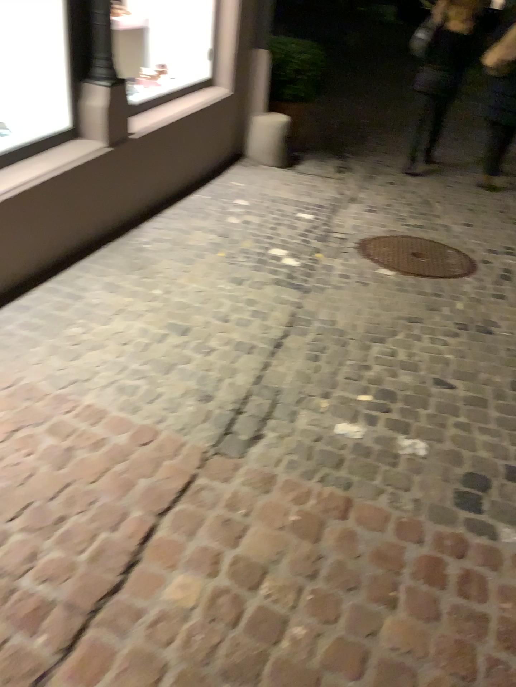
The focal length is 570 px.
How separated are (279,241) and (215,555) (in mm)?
2408

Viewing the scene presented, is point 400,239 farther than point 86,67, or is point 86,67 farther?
point 400,239

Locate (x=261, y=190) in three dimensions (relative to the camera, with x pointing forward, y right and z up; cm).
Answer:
(448, 3, 115)

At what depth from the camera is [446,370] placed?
238 cm

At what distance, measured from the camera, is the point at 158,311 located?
2564 millimetres

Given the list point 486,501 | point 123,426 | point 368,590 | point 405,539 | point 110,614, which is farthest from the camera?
point 123,426

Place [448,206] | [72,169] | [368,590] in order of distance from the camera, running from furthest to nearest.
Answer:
[448,206], [72,169], [368,590]

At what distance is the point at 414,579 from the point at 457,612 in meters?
0.12

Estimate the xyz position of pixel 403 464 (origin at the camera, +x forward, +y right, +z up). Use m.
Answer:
(1.85, 0.48, -0.42)

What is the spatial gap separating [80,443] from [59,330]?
702 mm

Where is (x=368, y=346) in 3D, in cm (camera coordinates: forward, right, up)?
(251, 49, -4)

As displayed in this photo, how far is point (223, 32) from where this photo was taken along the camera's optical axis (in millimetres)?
4562

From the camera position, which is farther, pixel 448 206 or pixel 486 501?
pixel 448 206

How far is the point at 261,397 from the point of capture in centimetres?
212

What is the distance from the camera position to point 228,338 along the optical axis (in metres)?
2.46

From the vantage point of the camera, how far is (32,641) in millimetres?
1226

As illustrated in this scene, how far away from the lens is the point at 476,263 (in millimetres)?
3615

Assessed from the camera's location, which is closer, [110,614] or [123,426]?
[110,614]

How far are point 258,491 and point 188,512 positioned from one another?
22cm

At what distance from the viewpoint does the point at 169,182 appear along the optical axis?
392 centimetres

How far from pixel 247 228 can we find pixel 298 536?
8.18 ft

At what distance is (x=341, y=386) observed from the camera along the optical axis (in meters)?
2.22

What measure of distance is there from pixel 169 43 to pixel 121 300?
2.80 metres
